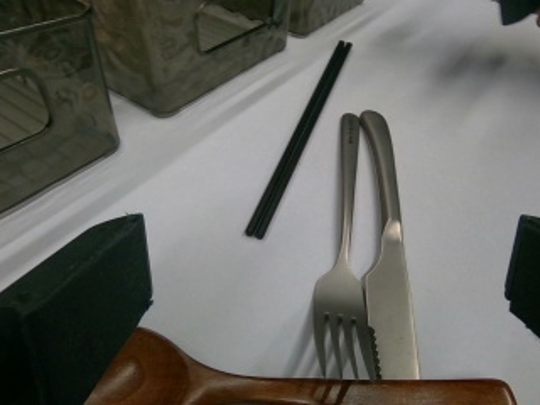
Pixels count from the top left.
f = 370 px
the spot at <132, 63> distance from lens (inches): 8.9
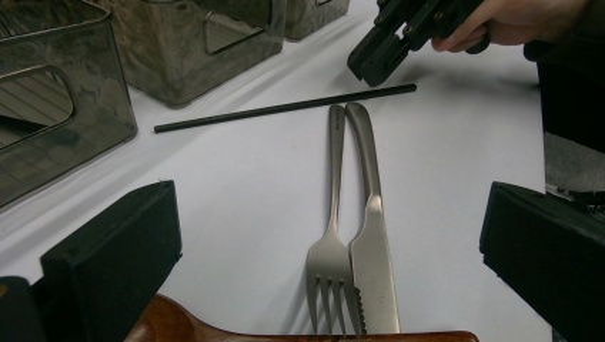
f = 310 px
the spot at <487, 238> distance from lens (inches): 3.3
